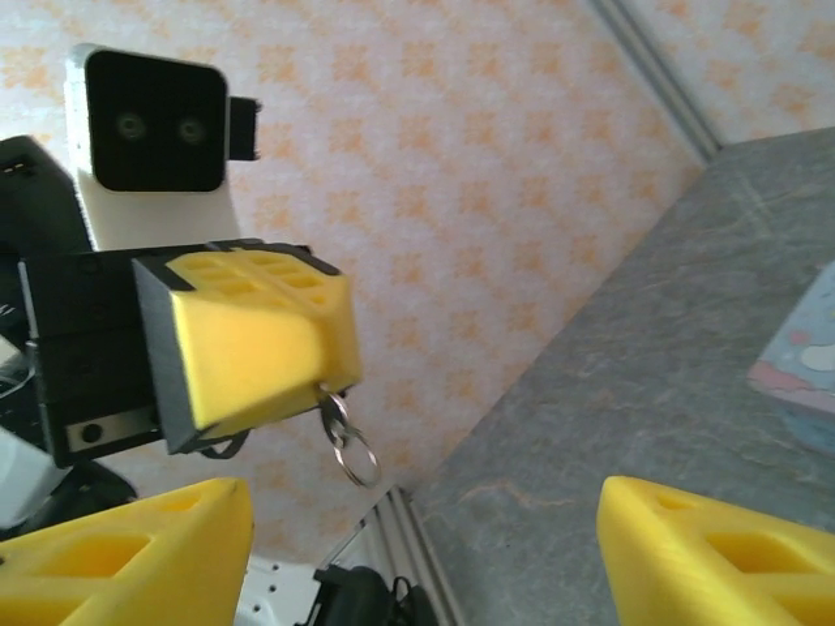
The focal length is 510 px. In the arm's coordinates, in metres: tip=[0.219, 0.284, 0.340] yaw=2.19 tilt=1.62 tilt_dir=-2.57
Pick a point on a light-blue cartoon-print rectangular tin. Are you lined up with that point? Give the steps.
Light-blue cartoon-print rectangular tin: pixel (792, 372)
Where the gripper would land if lowered straight down: below the image
Offset right in the image ≈ 0.114 m
Offset up in the image ≈ 0.227 m
Image right, in the arm's axes = (cos(yaw), sin(yaw)) = (cos(2.19), sin(2.19)) = (-0.580, 0.814)
Image up, in the arm's axes = (-sin(yaw), cos(yaw)) = (-0.814, -0.580)
Move = offset right × image right + offset up × image up = 0.114 × (-0.580, 0.814) + 0.227 × (-0.814, -0.580) = (-0.251, -0.039) m
Target = tip + move = (0.219, 0.284) + (-0.251, -0.039) = (-0.032, 0.245) m
Length of the move = √((-0.251)² + (-0.039)²) = 0.254 m
Lined up (within 0.02 m)? 0.254 ≥ 0.02, so no
